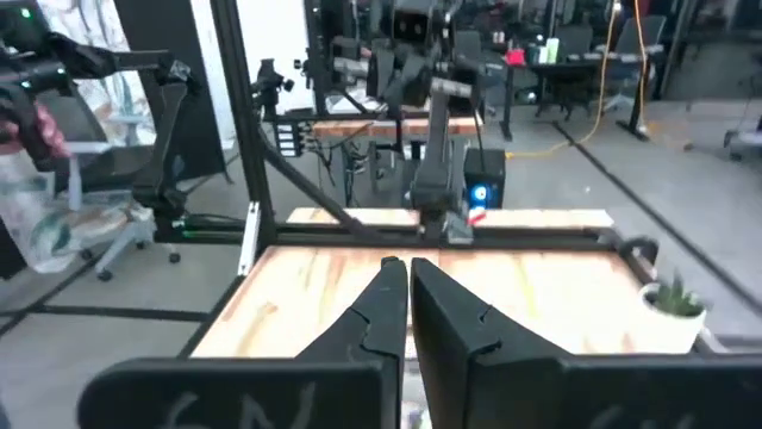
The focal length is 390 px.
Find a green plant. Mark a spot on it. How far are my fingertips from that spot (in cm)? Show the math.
Where the fingertips would meet: at (416, 278), depth ~ 10.9 cm
Green plant: at (673, 299), depth ~ 51.8 cm
Ahead = object depth - fingertip depth = 51.8 - 10.9 = 40.9 cm
Right of the fingertips ~ 38.7 cm
Down from the fingertips ~ 10.0 cm
Straight-line distance = sqrt(ahead**2 + right**2 + down**2) = sqrt(40.9**2 + 38.7**2 + 10.0**2) = 57.2 cm
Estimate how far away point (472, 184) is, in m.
2.177
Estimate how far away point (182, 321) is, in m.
1.873
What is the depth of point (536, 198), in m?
2.914
